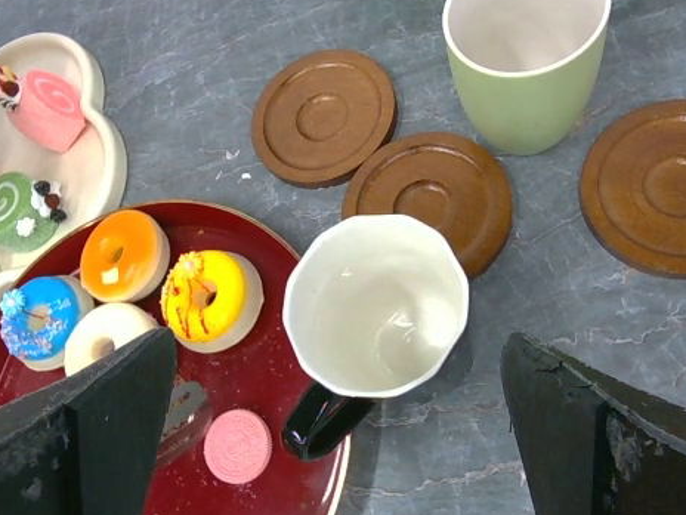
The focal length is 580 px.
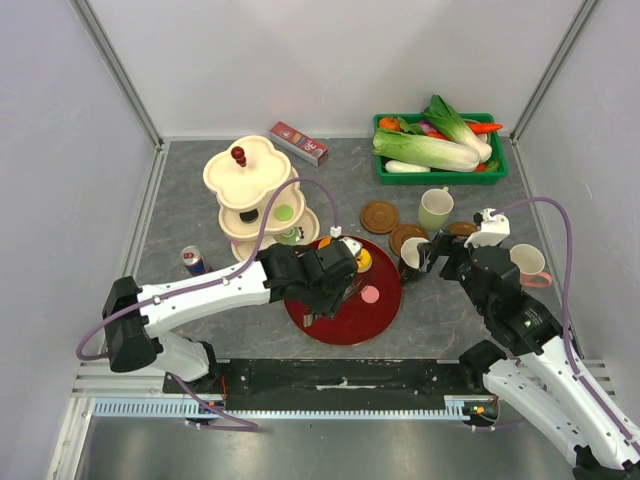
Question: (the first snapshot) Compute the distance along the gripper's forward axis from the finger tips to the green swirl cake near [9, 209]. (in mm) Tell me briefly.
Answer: Approx. 242 mm.

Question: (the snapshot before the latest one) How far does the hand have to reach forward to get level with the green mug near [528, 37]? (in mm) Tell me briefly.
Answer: About 250 mm along the axis.

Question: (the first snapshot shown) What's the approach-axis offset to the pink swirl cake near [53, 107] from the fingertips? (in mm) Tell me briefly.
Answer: Close to 324 mm.

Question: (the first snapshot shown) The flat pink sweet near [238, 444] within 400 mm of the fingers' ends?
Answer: Yes.

